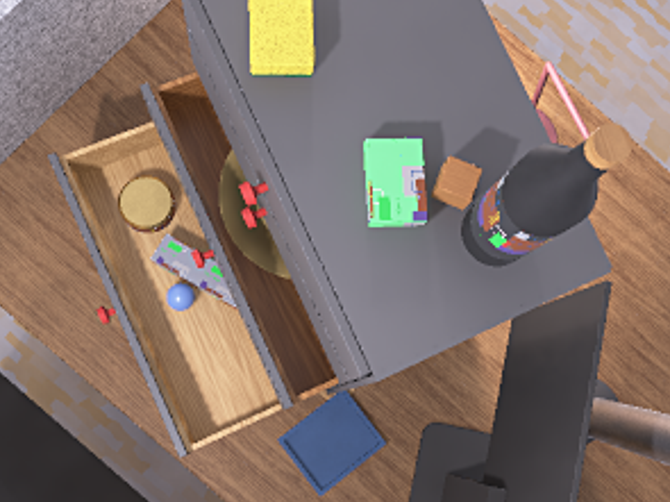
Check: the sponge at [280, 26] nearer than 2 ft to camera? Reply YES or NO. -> NO
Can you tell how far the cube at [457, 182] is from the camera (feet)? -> I'd estimate 2.8 ft.
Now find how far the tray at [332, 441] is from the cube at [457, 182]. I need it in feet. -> approx 2.3 ft
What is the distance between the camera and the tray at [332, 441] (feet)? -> It's about 4.6 ft away.
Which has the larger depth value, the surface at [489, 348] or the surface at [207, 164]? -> I'd go with the surface at [489, 348].
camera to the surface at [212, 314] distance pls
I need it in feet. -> The depth is 4.3 ft.
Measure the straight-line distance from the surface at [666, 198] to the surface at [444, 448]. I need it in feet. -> Straight line: 2.1 ft.
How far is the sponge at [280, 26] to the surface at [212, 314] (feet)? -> About 1.8 ft apart.
